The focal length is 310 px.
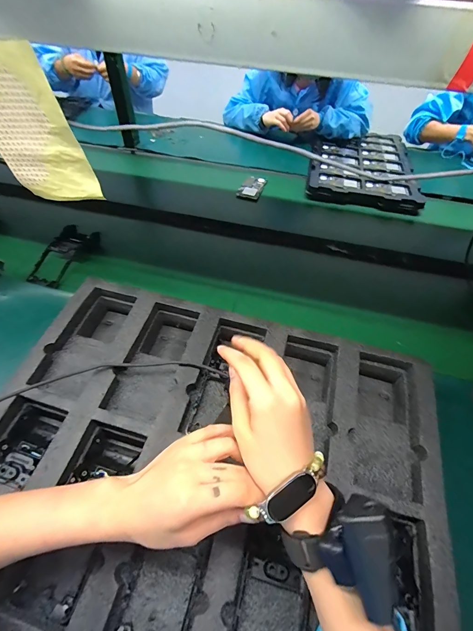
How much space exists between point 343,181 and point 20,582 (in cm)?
107.1

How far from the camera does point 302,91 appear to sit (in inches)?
43.92

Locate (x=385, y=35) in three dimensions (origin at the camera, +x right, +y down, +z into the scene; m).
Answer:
(0.117, -0.219, 0.234)

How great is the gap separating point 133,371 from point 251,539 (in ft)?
0.903

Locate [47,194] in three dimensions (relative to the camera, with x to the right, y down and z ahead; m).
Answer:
(-0.278, -0.179, 0.444)

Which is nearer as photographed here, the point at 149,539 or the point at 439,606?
the point at 149,539

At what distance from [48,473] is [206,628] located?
0.237 m

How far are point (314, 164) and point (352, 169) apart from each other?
13.0 centimetres

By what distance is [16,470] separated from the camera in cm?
39.3

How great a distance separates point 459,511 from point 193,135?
131.9 cm

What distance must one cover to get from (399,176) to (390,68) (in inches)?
33.53

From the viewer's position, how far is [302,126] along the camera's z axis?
106.9 cm

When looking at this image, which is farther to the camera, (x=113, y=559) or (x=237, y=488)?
(x=113, y=559)

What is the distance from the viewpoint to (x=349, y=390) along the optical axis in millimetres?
451

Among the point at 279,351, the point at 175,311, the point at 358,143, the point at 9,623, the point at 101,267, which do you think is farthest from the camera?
the point at 358,143

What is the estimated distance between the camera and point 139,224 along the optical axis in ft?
2.709

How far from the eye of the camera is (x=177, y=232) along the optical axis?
82.7cm

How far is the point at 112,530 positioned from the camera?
26.8cm

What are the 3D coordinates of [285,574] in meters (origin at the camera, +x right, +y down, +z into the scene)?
(0.053, 0.283, 0.345)

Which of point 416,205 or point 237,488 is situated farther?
point 416,205

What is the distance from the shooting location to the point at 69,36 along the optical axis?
26.8 cm

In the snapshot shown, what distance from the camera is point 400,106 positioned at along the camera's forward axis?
112.3cm

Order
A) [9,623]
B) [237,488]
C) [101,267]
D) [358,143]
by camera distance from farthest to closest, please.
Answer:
[358,143] → [101,267] → [9,623] → [237,488]
